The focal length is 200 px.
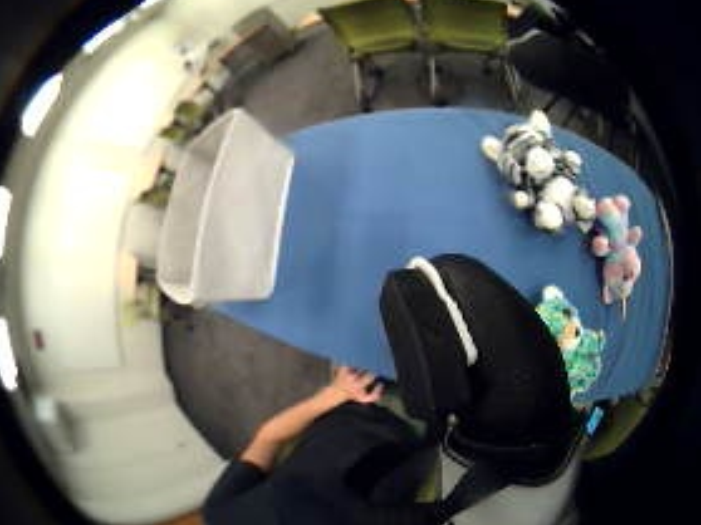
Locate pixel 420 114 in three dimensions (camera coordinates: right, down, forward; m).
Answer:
(0.142, -0.267, 0.297)

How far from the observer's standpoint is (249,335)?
142.8 cm

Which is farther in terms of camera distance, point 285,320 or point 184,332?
point 184,332

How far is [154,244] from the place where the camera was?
1906 mm

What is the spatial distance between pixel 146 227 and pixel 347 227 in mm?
3216

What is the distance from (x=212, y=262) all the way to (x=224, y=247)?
1.28 inches

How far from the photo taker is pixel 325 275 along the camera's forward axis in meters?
0.33

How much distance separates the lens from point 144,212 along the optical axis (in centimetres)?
170.9

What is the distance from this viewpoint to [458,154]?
0.898 feet

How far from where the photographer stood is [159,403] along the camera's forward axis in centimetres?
166.3

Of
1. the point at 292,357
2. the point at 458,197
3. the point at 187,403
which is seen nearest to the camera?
the point at 458,197

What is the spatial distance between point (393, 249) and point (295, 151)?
1.020ft

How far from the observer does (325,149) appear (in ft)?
1.19

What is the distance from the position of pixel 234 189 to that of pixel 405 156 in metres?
0.29

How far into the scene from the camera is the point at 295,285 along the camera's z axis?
352 mm

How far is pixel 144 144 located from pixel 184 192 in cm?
315.2

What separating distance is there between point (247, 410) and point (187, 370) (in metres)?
1.25

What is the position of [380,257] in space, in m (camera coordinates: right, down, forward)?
(0.047, -0.008, 0.306)

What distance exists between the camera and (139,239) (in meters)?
1.68

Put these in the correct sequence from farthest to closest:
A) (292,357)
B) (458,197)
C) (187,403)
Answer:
(187,403) → (292,357) → (458,197)

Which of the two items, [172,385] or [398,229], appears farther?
[172,385]

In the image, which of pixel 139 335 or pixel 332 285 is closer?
pixel 332 285

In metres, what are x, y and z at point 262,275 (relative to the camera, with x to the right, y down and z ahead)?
(-0.160, 0.024, 0.334)
